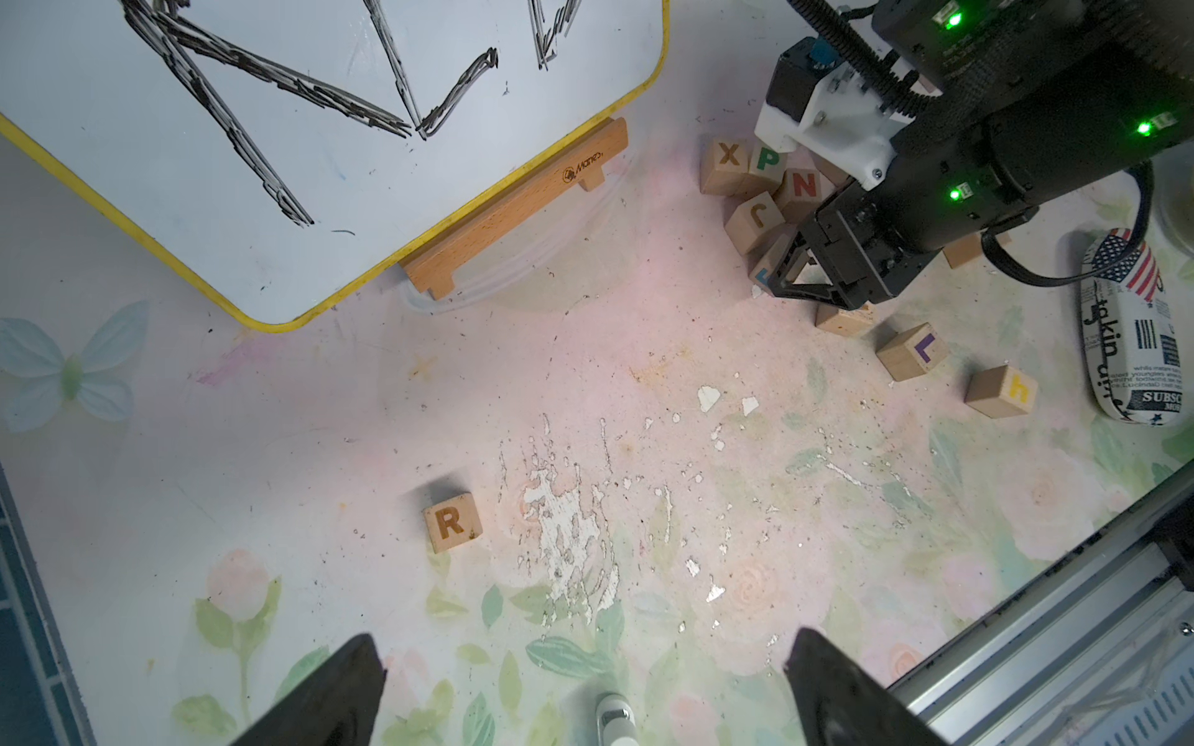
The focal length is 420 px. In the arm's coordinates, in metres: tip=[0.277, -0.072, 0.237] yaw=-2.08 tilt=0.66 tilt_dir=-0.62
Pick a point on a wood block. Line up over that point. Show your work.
Wood block: at (454, 521)
Where the gripper would land: (558, 529)
Offset right in the picture ≈ -0.071 m
Offset up in the picture ≈ 0.008 m
Picture right, in the arm's axes = (cos(yaw), sin(yaw)) = (cos(-2.08), sin(-2.08)) = (-0.487, -0.873)
Picture up, in the arm's axes = (-sin(yaw), cos(yaw)) = (0.873, -0.487)
Move = offset right × picture right + offset up × picture up = -0.071 × (-0.487, -0.873) + 0.008 × (0.873, -0.487) = (0.042, 0.058) m
New position = tip + move = (0.277, -0.072) + (0.042, 0.058) = (0.319, -0.014) m
Distance to move = √(0.042² + 0.058²) = 0.072 m
Already lined up (within 0.02 m)? 0.072 ≥ 0.02, so no
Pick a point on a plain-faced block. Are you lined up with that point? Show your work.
Plain-faced block: at (756, 219)
Where the gripper would land: (558, 529)
Offset right in the picture ≈ 0.157 m
Offset up in the picture ≈ 0.227 m
Picture right, in the arm's axes = (cos(yaw), sin(yaw)) = (cos(-2.08), sin(-2.08)) = (-0.487, -0.873)
Picture up, in the arm's axes = (-sin(yaw), cos(yaw)) = (0.873, -0.487)
Move = offset right × picture right + offset up × picture up = 0.157 × (-0.487, -0.873) + 0.227 × (0.873, -0.487) = (0.122, -0.248) m
New position = tip + move = (0.277, -0.072) + (0.122, -0.248) = (0.399, -0.320) m
Distance to move = √(0.122² + (-0.248)²) = 0.276 m
Lined up (within 0.02 m)? 0.276 ≥ 0.02, so no
